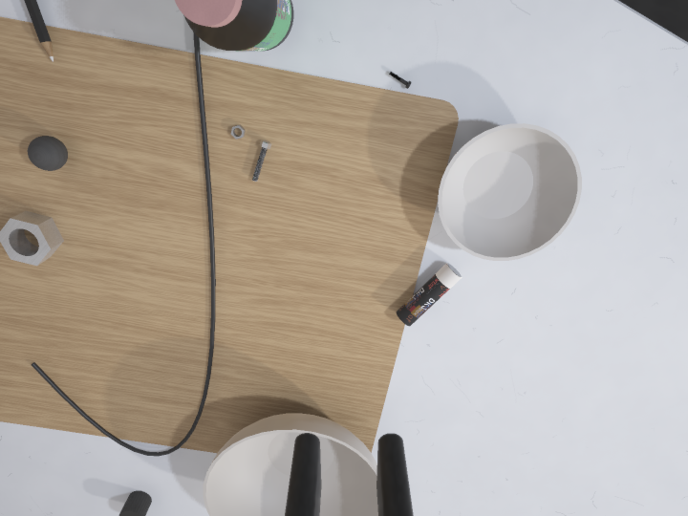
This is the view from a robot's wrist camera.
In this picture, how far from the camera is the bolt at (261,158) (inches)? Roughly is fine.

approx. 15 in

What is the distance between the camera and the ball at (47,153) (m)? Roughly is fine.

approx. 0.36 m

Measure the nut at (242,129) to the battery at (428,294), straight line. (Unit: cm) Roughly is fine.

approx. 21 cm

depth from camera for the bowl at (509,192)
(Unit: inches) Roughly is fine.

approx. 15 in

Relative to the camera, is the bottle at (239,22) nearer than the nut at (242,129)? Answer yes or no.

yes

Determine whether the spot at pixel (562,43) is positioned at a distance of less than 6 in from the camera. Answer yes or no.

no

